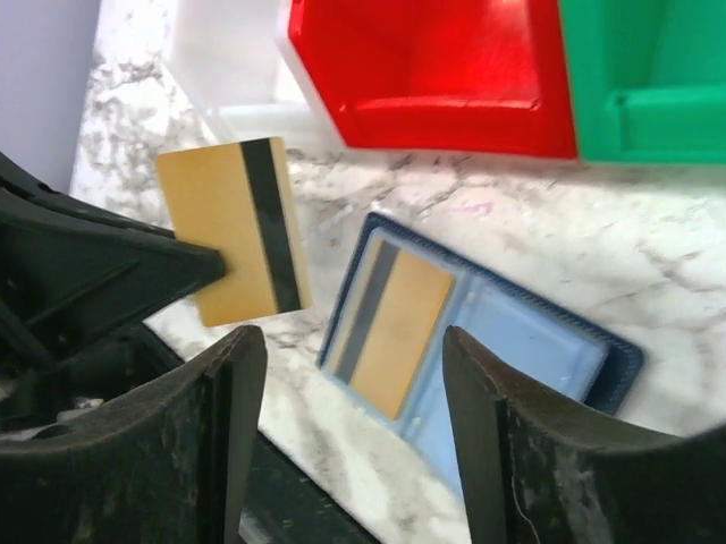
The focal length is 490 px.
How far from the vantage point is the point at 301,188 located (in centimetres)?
32.7

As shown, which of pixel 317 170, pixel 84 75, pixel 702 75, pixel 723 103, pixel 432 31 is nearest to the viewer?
pixel 723 103

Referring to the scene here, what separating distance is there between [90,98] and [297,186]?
0.400 m

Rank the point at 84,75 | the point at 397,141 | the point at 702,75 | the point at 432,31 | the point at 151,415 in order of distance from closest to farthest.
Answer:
the point at 151,415 < the point at 702,75 < the point at 397,141 < the point at 432,31 < the point at 84,75

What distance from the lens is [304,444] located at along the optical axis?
0.320m

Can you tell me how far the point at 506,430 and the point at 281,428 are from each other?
0.924 feet

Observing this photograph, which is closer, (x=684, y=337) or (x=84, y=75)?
(x=684, y=337)

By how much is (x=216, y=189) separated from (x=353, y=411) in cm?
15.4

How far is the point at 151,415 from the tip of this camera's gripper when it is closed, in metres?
0.075

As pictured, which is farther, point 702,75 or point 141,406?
point 702,75

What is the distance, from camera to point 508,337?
0.706 feet

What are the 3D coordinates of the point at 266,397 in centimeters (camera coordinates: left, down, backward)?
(6.8, 8.9, -34.8)

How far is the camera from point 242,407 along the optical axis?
122 mm

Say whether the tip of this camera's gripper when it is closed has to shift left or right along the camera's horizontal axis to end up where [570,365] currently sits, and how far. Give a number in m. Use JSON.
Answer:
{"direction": "right", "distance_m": 0.086}

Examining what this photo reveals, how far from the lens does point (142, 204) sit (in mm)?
480

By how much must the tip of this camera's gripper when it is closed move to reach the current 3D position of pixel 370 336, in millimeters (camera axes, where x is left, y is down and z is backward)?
(-7, 15, -121)

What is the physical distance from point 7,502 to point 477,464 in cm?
7.9

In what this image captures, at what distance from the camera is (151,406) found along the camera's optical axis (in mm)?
86

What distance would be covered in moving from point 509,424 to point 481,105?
14.6 centimetres

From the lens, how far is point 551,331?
0.201 meters

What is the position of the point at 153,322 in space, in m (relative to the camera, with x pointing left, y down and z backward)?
(0.195, 0.047, -0.459)

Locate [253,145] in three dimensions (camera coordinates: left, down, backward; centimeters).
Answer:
(4.6, -5.3, -20.7)

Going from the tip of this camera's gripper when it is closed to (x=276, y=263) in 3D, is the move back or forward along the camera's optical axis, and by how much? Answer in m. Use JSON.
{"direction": "forward", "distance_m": 0.082}

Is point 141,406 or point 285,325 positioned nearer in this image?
point 141,406

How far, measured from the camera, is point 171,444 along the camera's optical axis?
0.080 m

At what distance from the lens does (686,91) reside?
0.145 metres

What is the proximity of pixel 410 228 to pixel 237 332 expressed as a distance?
0.487 feet
